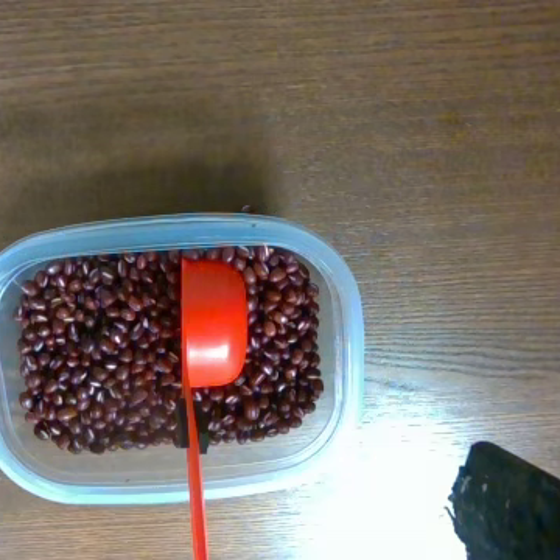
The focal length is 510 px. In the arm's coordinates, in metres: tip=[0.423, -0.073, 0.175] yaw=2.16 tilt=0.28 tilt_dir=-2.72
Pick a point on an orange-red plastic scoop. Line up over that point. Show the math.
Orange-red plastic scoop: pixel (215, 297)
Where the gripper would land: (211, 321)
Gap right in the picture ≈ 0.003 m
Gap up in the picture ≈ 0.009 m
Picture right, in the arm's axes = (cos(yaw), sin(yaw)) = (cos(2.16), sin(2.16)) = (-0.556, 0.831)
Picture up, in the arm's axes = (-sin(yaw), cos(yaw)) = (-0.831, -0.556)
Move = gap right × picture right + gap up × picture up = 0.003 × (-0.556, 0.831) + 0.009 × (-0.831, -0.556) = (-0.009, -0.003) m
New position = tip + move = (0.423, -0.073) + (-0.009, -0.003) = (0.414, -0.076) m
Distance to move = √((-0.009)² + (-0.003)²) = 0.009 m
Lined up to begin with (within 0.02 m)? 0.009 < 0.02, so yes
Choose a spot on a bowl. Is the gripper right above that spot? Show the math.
Bowl: pixel (136, 475)
Where the gripper would land: (211, 321)
Gap right in the picture ≈ -0.034 m
Gap up in the picture ≈ -0.074 m
Picture right, in the arm's axes = (cos(yaw), sin(yaw)) = (cos(2.16), sin(2.16)) = (-0.556, 0.831)
Picture up, in the arm's axes = (-sin(yaw), cos(yaw)) = (-0.831, -0.556)
Move = gap right × picture right + gap up × picture up = -0.034 × (-0.556, 0.831) + (-0.074) × (-0.831, -0.556) = (0.080, 0.013) m
New position = tip + move = (0.423, -0.073) + (0.080, 0.013) = (0.503, -0.060) m
Distance to move = √(0.080² + 0.013²) = 0.081 m
Lined up (within 0.02 m)? 0.081 ≥ 0.02, so no
